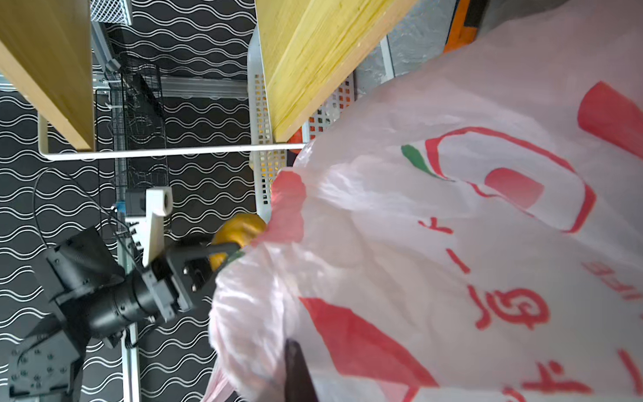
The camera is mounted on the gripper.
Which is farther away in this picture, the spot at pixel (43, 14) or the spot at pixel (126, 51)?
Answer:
the spot at pixel (126, 51)
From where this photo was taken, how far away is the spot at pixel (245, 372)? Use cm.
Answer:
approximately 7.9 cm
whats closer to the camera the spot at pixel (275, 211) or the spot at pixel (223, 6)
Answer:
the spot at pixel (275, 211)
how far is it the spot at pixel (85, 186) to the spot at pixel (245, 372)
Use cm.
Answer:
approximately 77.4 cm
